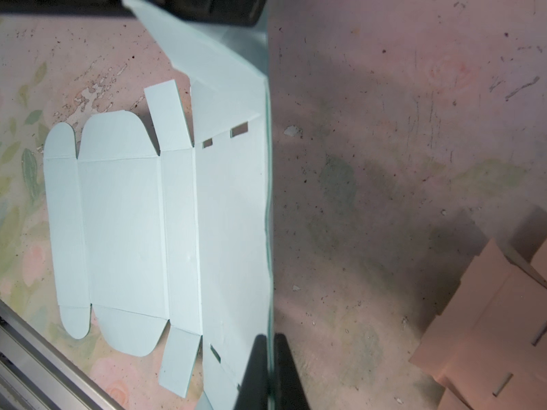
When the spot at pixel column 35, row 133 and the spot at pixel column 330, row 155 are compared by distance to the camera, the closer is the spot at pixel column 330, row 155.
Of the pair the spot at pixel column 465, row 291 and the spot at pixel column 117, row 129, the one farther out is the spot at pixel column 117, row 129.
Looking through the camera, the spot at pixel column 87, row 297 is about 23.8 cm away.
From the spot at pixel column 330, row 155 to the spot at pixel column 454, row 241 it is 12.0 cm.
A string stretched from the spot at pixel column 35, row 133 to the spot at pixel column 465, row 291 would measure 46.1 cm.
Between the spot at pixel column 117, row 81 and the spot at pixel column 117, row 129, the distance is 6.5 cm.
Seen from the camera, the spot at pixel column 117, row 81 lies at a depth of 26.8 cm.
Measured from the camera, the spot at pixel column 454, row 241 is 19.1 cm away.
